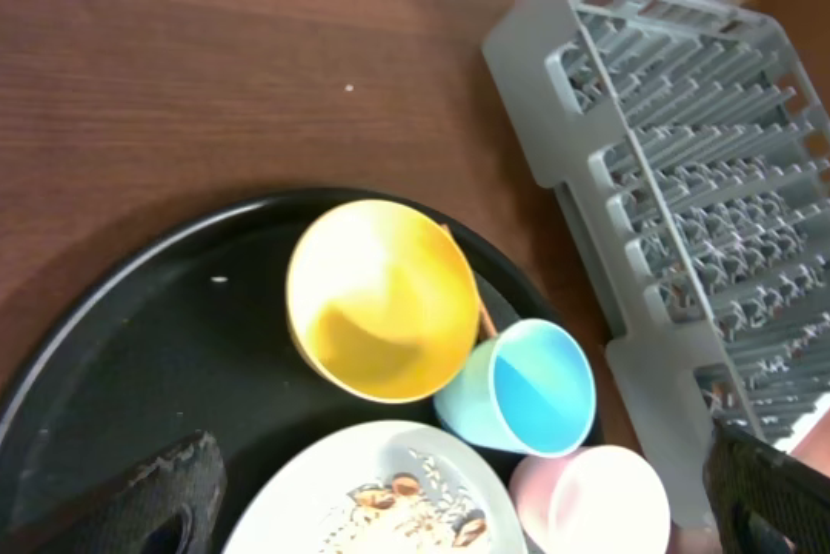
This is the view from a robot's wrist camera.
Q: distance from fingertips to the shallow black tray near (166, 360) in centimetres?
A: 22.9 cm
